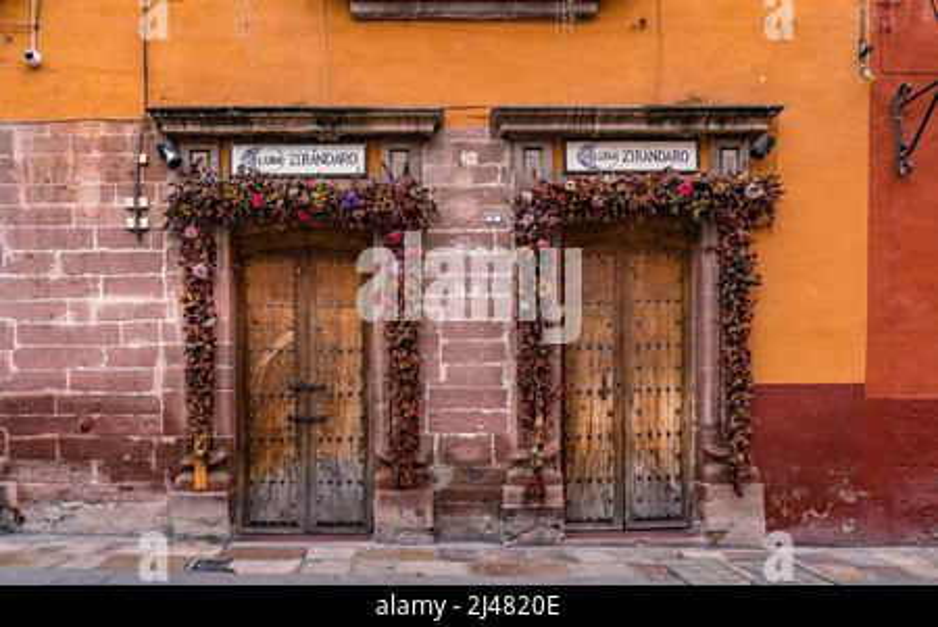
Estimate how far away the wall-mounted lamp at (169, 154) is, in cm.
671.1
